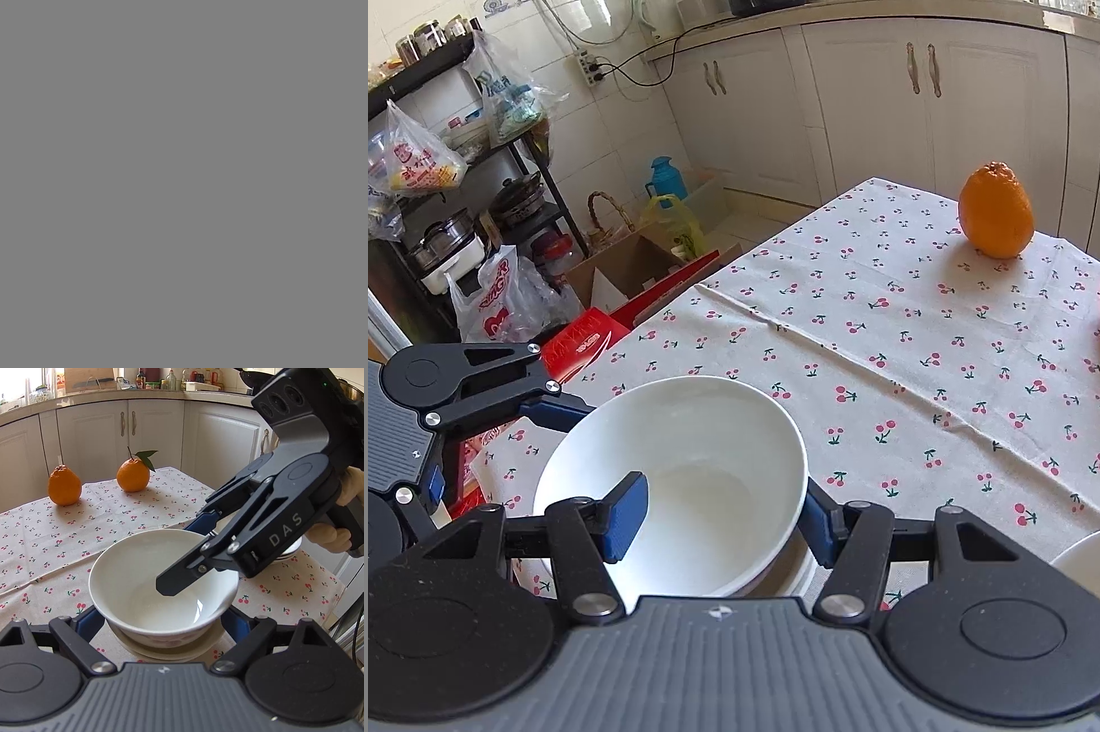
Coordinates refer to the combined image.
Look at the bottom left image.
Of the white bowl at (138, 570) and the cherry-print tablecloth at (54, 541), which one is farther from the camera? The cherry-print tablecloth.
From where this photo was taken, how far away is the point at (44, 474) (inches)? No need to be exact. 33 in.
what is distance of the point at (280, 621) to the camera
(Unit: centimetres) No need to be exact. 24 cm.
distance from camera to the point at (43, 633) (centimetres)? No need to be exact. 8 cm.
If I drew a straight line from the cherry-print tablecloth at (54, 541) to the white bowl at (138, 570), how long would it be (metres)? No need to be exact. 0.23 m.
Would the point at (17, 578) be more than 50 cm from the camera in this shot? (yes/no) No.
